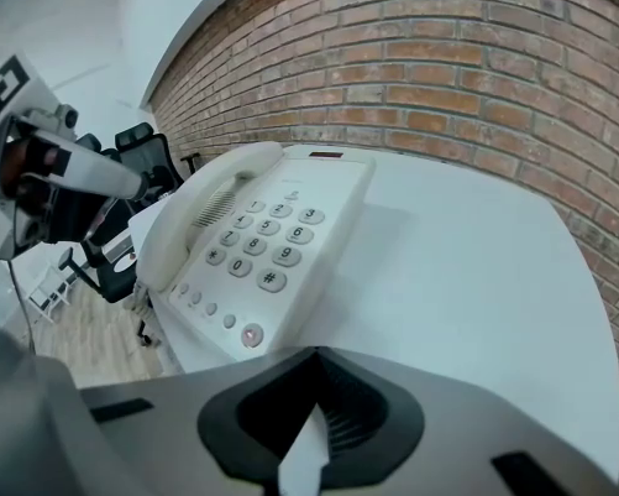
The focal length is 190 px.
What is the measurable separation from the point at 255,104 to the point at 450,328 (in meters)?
0.961

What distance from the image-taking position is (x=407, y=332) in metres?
0.125

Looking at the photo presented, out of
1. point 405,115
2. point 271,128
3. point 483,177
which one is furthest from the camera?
point 271,128

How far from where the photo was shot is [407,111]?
1.274 ft

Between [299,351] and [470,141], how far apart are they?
21.53 inches

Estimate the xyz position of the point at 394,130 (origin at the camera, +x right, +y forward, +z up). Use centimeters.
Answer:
(22.6, 43.7, 32.3)

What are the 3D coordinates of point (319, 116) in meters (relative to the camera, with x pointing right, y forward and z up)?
(0.028, 0.558, 0.436)

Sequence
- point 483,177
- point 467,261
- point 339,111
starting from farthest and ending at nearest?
1. point 339,111
2. point 483,177
3. point 467,261

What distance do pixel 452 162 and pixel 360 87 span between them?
32.3 centimetres

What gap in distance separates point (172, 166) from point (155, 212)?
1571 millimetres

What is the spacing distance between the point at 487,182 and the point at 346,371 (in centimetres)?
48.4

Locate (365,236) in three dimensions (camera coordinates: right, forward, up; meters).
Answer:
(0.066, 0.217, 0.014)

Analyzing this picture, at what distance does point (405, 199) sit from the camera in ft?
0.891

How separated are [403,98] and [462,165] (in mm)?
226

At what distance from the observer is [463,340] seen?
0.349ft

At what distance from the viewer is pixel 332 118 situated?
1.745 ft

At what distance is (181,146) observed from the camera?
150.3 centimetres

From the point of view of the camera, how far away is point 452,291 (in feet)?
0.462

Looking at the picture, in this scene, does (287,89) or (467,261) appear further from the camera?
(287,89)

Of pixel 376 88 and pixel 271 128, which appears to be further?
pixel 271 128

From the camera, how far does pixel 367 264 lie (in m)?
0.185

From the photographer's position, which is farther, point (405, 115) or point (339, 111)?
point (339, 111)

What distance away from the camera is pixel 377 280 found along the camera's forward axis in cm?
16.8
